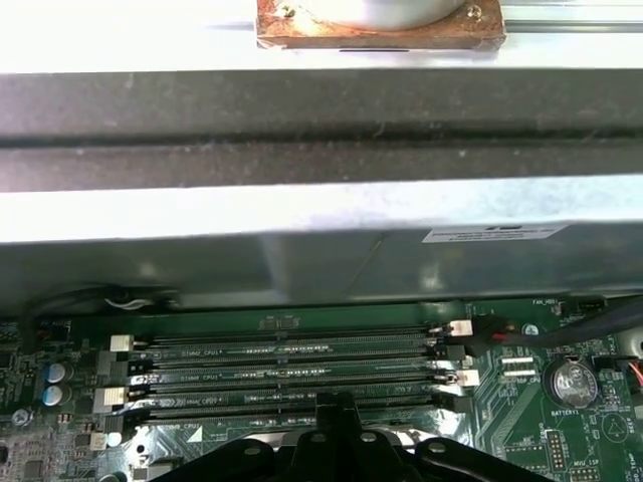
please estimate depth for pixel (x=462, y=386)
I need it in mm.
164
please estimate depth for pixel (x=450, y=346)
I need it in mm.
166
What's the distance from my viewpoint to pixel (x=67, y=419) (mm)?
166
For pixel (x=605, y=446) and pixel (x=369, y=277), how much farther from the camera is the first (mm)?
41
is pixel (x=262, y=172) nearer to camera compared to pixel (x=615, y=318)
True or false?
True
